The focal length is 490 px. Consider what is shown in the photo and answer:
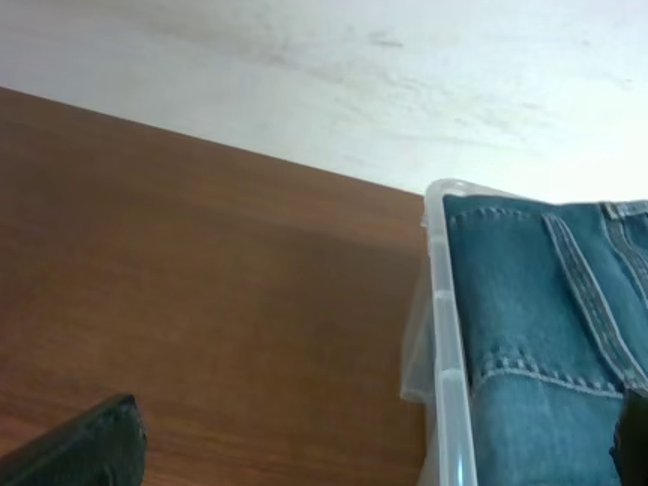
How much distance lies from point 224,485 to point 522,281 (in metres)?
0.20

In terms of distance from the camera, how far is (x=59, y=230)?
44.1 cm

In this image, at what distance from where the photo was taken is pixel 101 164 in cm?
54.4

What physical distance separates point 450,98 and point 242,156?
26.3 cm

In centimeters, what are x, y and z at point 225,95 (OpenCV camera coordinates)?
(-11.5, -17.8, 60.5)

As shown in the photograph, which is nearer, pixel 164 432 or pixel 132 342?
pixel 164 432

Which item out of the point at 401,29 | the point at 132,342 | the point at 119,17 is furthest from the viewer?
the point at 119,17

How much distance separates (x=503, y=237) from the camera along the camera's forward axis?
0.938 feet

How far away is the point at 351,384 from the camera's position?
35.0cm

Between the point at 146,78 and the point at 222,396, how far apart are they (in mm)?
437

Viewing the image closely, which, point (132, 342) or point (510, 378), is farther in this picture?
point (132, 342)

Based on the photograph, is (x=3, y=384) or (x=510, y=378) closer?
(x=510, y=378)

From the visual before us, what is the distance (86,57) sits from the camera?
2.005 feet

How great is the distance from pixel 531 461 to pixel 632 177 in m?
0.52

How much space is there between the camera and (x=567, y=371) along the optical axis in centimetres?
21.2

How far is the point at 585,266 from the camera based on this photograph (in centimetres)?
27.0

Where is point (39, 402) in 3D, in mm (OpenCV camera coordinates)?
(-164, 93, 303)

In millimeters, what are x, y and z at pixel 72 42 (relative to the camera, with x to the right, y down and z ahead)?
(-289, -233, 604)

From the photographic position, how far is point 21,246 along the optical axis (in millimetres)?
415

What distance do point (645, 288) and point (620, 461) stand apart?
0.21 m

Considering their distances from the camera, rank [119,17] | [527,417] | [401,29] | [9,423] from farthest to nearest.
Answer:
[119,17] > [401,29] > [9,423] > [527,417]

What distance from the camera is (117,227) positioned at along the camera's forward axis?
0.46 meters

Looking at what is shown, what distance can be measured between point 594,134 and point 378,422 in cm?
43.9
